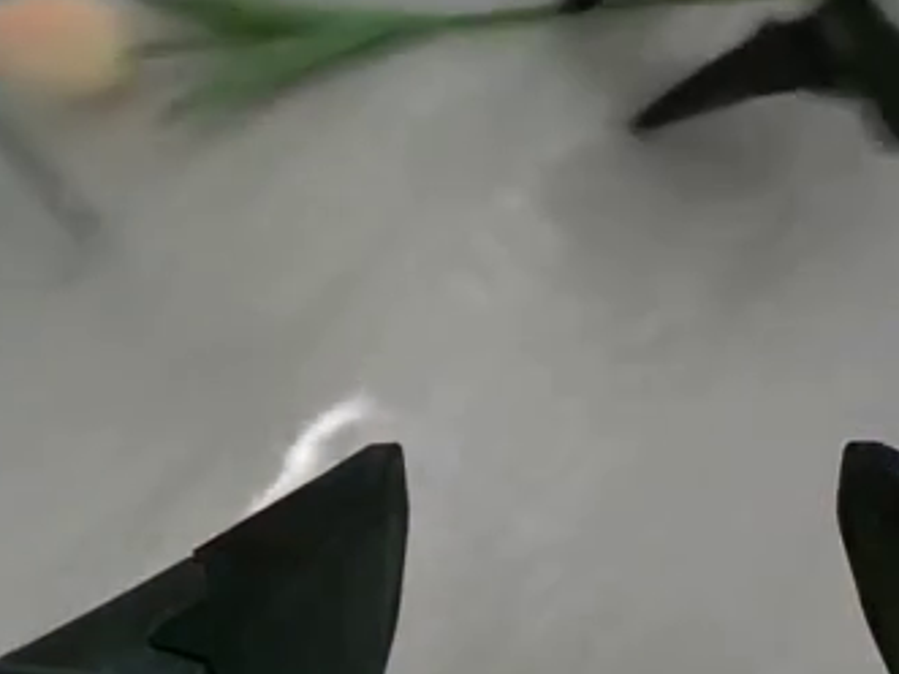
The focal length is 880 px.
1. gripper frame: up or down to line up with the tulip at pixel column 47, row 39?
It's up.
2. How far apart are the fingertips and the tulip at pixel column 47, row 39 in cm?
I estimate 30.0 centimeters.
